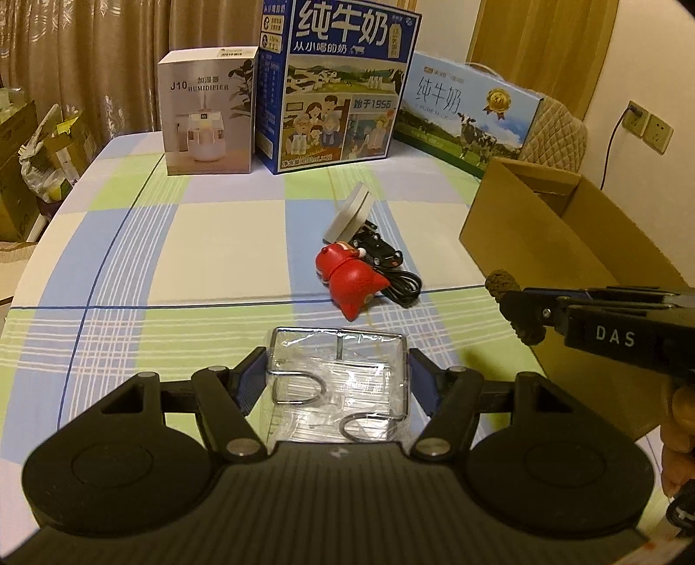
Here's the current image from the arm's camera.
Input: Which is farther away in this picture, the red cat figurine seen at x=353, y=281 or the humidifier box seen at x=208, y=85?
Output: the humidifier box
Input: Need the red cat figurine seen at x=353, y=281's length. No need to be exact.
Output: 7 centimeters
Input: Looking at the picture, what's the actual width of the red cat figurine seen at x=353, y=281? No need to be exact.
Output: 4 centimeters
